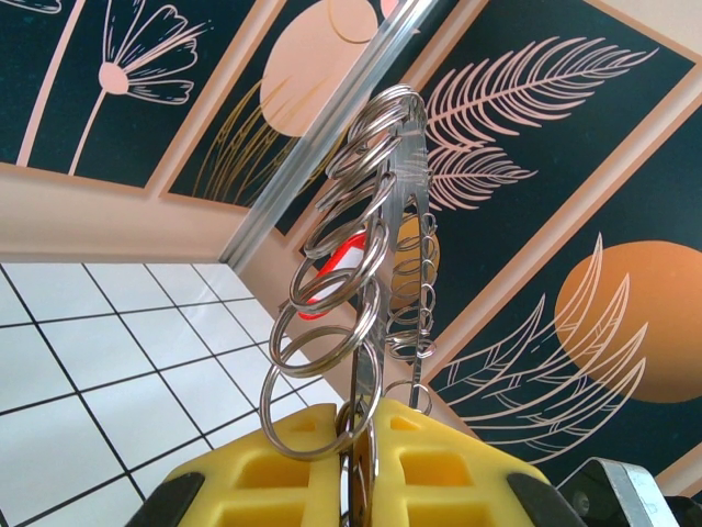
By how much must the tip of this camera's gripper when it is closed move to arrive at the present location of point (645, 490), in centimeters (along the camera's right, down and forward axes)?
(11.7, 5.5, 7.7)

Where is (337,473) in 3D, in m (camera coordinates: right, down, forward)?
(-0.002, 0.031, 0.065)

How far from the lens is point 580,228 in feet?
2.129

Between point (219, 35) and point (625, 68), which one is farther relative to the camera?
point (625, 68)

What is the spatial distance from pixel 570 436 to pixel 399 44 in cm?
70.4

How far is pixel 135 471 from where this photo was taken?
0.417 m

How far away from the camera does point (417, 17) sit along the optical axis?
0.746 metres

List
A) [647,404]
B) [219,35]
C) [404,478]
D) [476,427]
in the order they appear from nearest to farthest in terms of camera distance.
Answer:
[404,478] → [219,35] → [647,404] → [476,427]

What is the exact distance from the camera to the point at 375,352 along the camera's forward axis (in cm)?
8.5

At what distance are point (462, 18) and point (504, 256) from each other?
406mm

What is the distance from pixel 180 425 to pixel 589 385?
1.880 feet

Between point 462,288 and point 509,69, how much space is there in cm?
36.0

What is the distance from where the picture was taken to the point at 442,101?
2.427 ft

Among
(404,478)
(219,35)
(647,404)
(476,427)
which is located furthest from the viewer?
(476,427)

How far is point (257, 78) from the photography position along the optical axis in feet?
2.105

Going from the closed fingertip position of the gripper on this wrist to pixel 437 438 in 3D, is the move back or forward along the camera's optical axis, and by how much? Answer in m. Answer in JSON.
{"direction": "back", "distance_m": 0.020}

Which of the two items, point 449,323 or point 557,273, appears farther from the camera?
point 449,323

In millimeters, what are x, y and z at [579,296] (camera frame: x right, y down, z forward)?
(348, 47, 650)

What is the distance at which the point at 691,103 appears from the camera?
1.930 ft

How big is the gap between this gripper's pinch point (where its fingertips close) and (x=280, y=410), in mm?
567

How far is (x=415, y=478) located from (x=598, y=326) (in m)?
0.672

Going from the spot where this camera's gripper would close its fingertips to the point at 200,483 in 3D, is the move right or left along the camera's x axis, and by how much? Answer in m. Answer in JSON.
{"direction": "left", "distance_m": 0.023}

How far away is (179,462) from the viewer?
1.495 feet

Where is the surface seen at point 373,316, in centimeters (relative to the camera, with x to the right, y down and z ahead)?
(0.5, 1.0, 8.2)

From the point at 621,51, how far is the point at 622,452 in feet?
1.914

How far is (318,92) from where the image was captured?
76.2 centimetres
